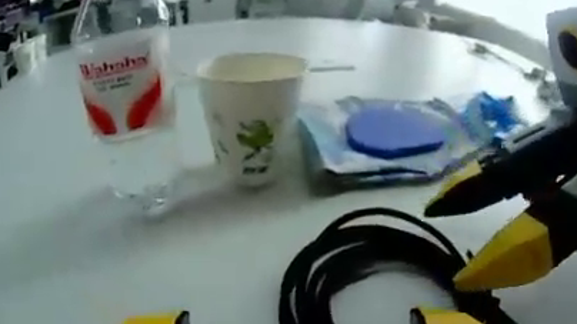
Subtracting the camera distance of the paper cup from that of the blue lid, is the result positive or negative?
positive
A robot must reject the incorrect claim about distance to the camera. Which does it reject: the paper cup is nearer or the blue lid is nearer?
the blue lid is nearer
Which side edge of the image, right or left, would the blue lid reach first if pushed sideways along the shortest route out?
right
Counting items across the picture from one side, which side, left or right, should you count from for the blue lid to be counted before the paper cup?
right
